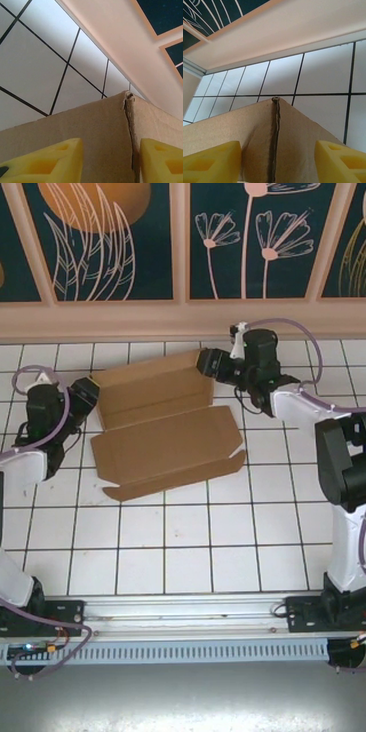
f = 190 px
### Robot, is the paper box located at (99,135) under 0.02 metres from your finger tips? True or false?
True.

